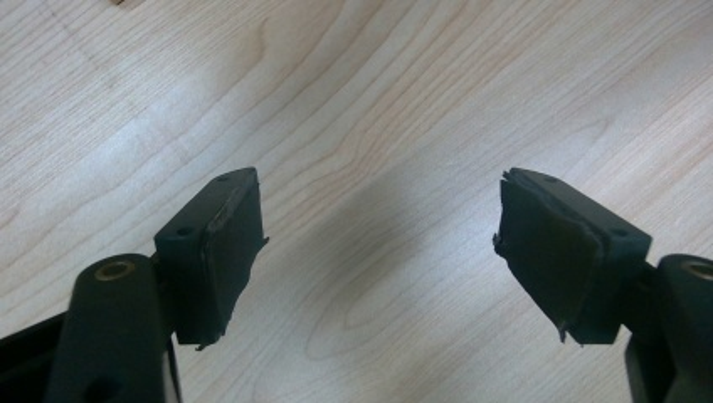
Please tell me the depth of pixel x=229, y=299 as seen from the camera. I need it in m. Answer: Relative to the camera, pixel x=229, y=299 sits at a depth of 0.083 m.
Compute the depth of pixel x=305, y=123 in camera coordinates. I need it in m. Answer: The camera sees pixel x=305, y=123 at a depth of 0.163 m.
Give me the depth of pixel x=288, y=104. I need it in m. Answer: The distance from the camera to pixel x=288, y=104 comes out to 0.163 m.
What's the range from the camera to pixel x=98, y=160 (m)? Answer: The distance from the camera to pixel x=98, y=160 is 0.160 m.
